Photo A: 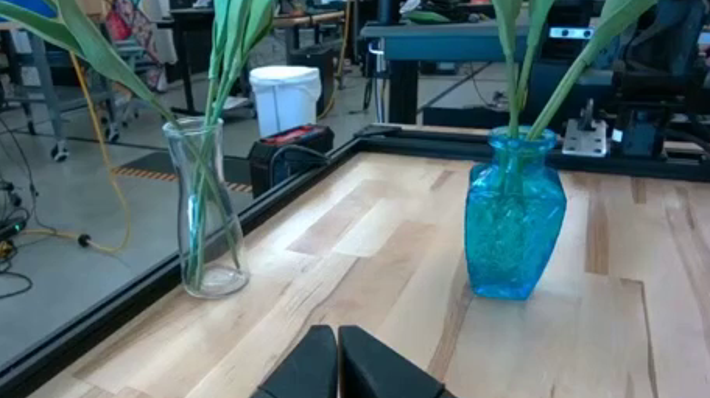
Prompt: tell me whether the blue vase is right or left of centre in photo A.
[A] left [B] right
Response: B

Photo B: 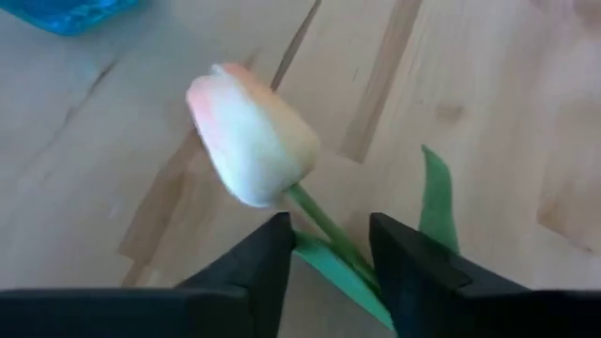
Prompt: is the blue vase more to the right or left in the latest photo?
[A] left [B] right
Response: A

